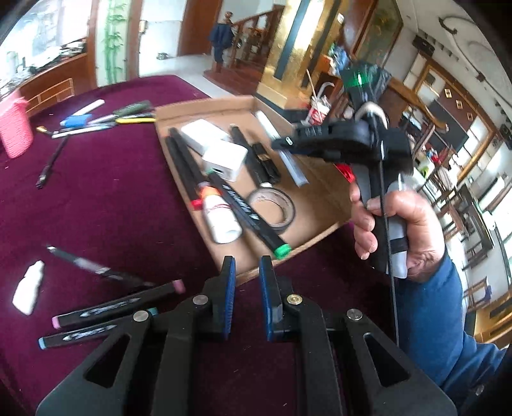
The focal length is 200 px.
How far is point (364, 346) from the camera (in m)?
0.047
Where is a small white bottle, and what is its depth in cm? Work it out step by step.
Location: (224, 227)
Endpoints: (205, 220), (230, 208)
Apparent size = √((230 - 205)² + (220 - 208)²) = 28 px
Actual size ≈ 2.8 cm
Distance = focal length × actual size / apparent size = 200 × 2.8 / 28 = 20.0 cm
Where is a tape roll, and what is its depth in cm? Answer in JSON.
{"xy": [274, 195], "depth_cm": 23.8}
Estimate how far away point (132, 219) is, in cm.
20.0
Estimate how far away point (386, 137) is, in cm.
12.7
